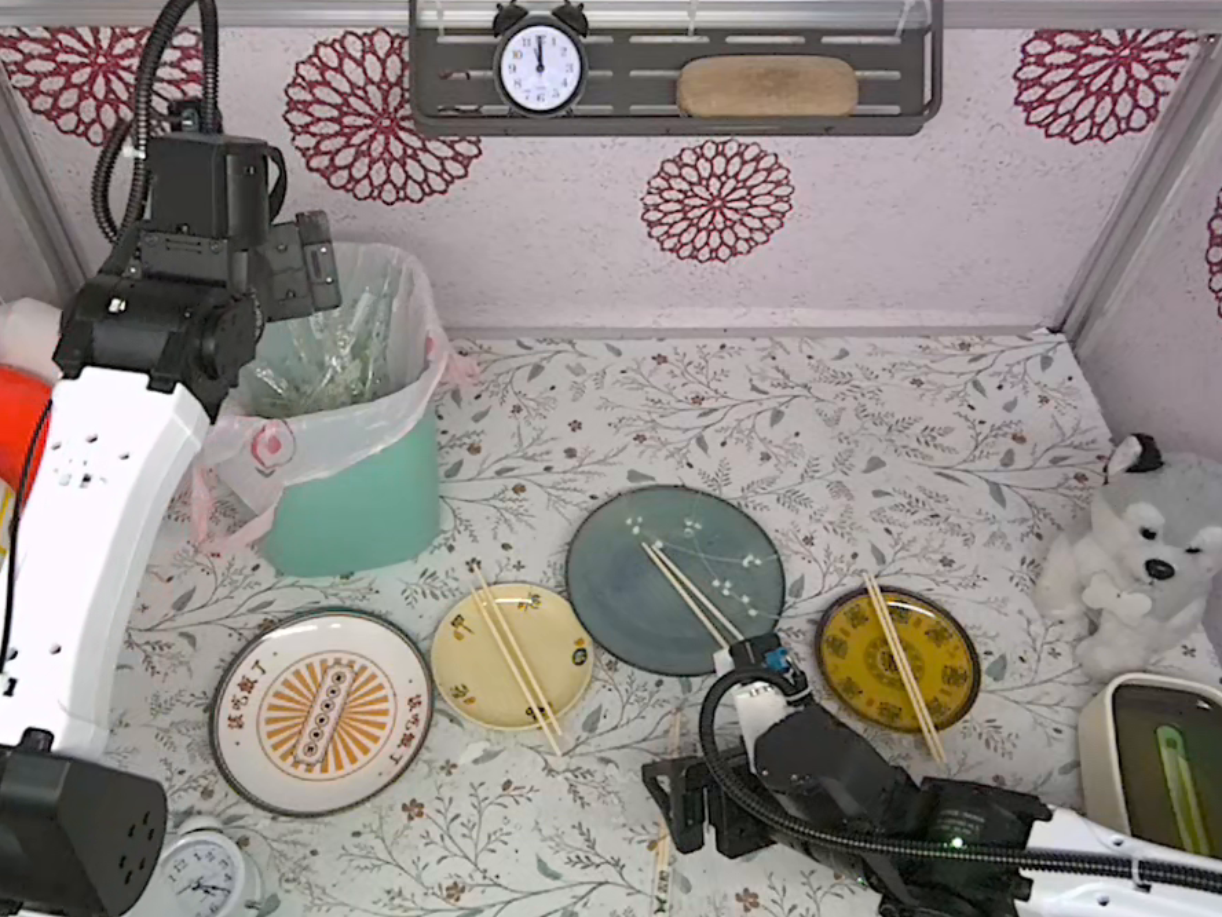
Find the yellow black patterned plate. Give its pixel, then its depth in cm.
(856, 662), 96.3 cm
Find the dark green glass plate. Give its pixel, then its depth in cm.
(624, 603), 99.5 cm
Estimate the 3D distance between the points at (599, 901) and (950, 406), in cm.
68.2
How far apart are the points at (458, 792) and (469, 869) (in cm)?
6.6
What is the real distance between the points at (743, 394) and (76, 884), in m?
0.897
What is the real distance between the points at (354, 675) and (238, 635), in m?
0.126
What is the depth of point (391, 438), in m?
0.833
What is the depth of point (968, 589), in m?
1.019
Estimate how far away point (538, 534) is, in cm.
106.0
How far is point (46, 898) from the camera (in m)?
0.470
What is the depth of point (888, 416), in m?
1.162
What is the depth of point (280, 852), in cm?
85.7
